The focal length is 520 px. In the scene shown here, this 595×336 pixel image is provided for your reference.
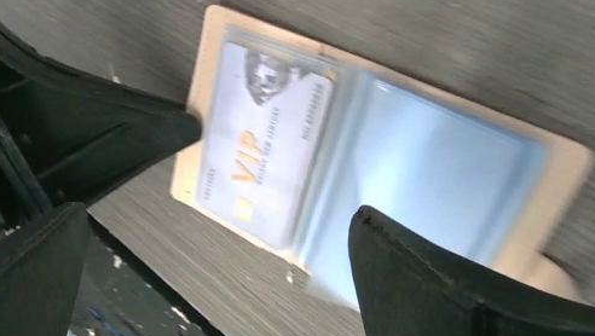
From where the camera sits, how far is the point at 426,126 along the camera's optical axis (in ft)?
0.668

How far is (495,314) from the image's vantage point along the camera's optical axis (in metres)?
0.077

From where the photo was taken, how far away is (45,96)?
0.673 feet

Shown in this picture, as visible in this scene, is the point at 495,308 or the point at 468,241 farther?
the point at 468,241

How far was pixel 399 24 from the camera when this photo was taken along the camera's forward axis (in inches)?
7.79

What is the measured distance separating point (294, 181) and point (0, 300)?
15.8 centimetres

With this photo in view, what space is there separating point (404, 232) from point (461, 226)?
0.096 metres

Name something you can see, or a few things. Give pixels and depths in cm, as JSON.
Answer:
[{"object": "holder", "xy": [260, 148], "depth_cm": 23.7}]

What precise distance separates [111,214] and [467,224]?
0.711 ft

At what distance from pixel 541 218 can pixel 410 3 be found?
0.289ft

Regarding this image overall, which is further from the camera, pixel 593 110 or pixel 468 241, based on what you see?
pixel 468 241

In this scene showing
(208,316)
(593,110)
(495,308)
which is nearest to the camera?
(495,308)

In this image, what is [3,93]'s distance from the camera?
0.193 m

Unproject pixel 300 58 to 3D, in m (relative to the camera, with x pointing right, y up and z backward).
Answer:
(0.001, 0.046, -0.219)

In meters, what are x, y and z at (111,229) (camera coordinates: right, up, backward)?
(-0.121, -0.040, -0.328)

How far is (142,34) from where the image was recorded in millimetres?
265

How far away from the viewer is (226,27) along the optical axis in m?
0.232

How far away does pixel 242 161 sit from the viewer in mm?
246
